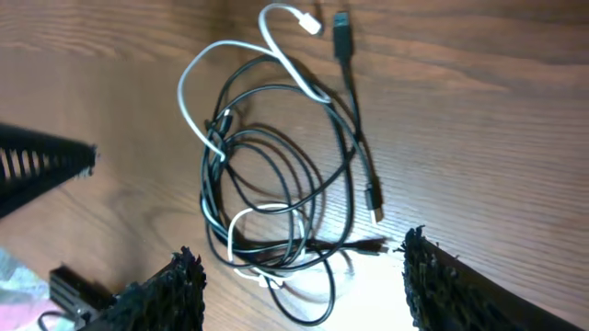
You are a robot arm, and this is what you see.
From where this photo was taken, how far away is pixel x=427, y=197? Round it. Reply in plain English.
Depth: 25 centimeters.
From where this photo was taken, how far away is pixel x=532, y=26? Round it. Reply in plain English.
Depth: 20 centimeters.
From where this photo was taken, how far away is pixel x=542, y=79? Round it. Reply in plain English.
Depth: 20 centimeters.
